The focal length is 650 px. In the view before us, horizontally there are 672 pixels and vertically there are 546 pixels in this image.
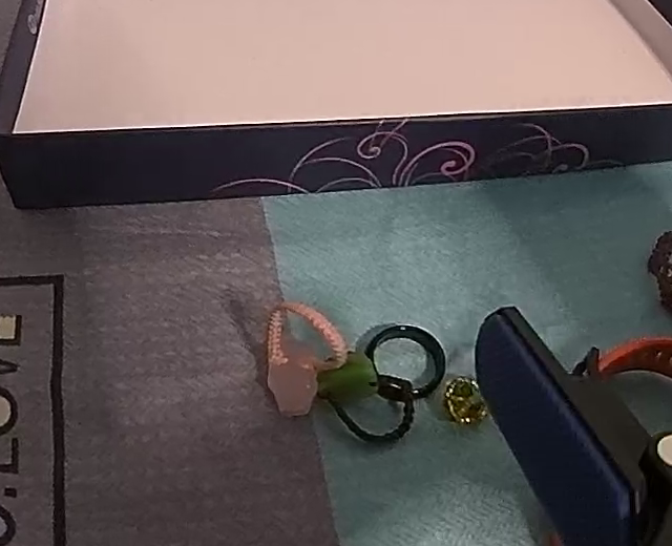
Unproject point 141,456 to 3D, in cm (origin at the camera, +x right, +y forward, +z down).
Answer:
(-4.5, 14.9, 4.6)

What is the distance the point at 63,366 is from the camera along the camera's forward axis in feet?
0.52

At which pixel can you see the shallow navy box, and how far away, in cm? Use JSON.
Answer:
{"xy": [369, 152], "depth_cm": 19.5}

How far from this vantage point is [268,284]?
0.606ft

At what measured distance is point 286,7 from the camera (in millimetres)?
265

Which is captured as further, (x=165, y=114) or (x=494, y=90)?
(x=494, y=90)

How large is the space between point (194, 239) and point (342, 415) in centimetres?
7.0

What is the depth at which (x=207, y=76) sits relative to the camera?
233 millimetres

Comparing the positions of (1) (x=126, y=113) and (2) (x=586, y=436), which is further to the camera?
(1) (x=126, y=113)

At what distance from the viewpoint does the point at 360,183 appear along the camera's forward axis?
0.679 feet

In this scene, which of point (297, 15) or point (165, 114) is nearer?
point (165, 114)

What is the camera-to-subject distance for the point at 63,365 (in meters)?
0.16

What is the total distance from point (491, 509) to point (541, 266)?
0.08 m

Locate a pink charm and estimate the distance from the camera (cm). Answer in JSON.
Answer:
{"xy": [295, 362], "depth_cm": 16.1}

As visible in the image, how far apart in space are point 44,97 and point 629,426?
0.21 m

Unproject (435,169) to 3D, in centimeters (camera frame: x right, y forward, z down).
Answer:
(3.3, 20.9, -3.3)

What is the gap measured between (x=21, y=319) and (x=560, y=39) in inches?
10.08

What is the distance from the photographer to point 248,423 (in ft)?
0.52

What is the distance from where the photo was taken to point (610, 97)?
257mm
